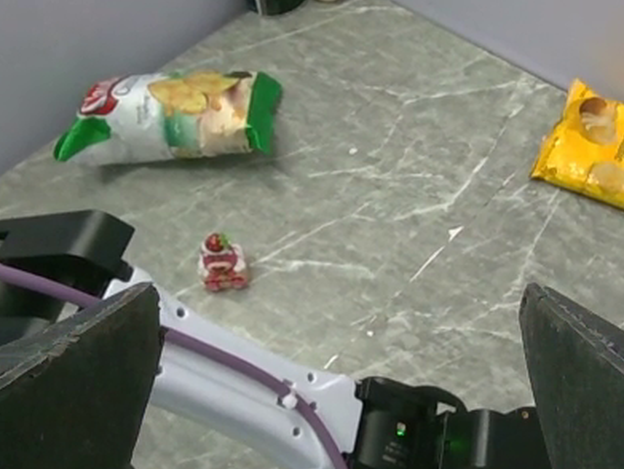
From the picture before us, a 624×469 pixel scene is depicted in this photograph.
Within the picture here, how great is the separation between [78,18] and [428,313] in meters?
0.59

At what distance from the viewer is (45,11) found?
80.6 centimetres

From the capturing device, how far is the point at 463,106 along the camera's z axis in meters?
0.84

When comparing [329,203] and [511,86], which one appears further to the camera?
[511,86]

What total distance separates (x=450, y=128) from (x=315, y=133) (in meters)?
0.18

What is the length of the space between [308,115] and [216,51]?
0.664 feet

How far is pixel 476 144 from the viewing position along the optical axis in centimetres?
80.1

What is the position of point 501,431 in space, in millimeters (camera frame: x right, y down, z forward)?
(119, 123, 385)

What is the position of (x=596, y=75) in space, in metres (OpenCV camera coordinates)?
(0.377, -0.211, 0.799)

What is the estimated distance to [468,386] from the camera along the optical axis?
62.6 cm

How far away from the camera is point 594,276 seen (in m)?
0.68

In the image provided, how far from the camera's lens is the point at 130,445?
134mm

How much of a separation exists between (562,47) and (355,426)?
0.63 meters

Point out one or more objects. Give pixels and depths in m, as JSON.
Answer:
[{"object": "tabletop", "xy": [477, 209], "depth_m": 0.745}]

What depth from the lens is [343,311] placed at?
689 mm

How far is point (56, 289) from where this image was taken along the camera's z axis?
33.1 centimetres

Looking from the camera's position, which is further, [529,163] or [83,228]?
[529,163]

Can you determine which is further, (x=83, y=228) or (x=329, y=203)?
(x=329, y=203)
